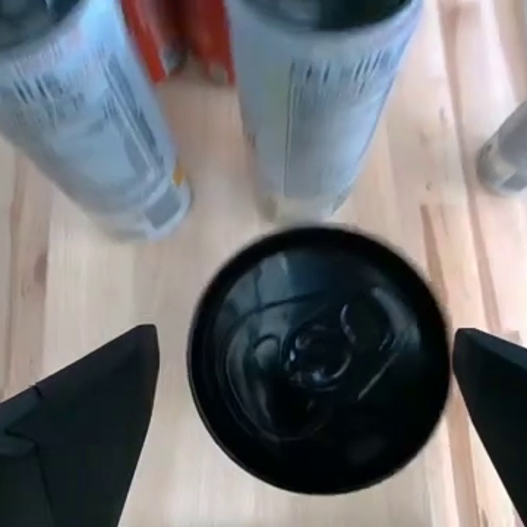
Which would a tape measure from the camera show a bigger reading for, the slim can at pixel (152, 27) or the black lid at pixel (318, 371)?
A: the slim can B: the black lid
Answer: A
Taking image rows numbered from the bottom, is the row of the silver canned beverage at pixel (318, 49) minus the row of the black lid at pixel (318, 371) positive or negative?
A: positive B: negative
Answer: A
Were the slim can at pixel (152, 27) moved across to the gripper's other side, would it appear right of the gripper in the image?
A: yes B: no
Answer: A
Measuring horizontal pixel position from the image's left edge, is the slim can at pixel (152, 27) farther from that edge than the black lid at pixel (318, 371)?
A: no B: yes
Answer: A
Taking the top-left corner as the origin, which would have the maximum y pixel coordinate, the slim can at pixel (152, 27) or the black lid at pixel (318, 371)?
A: the black lid B: the slim can
Answer: A
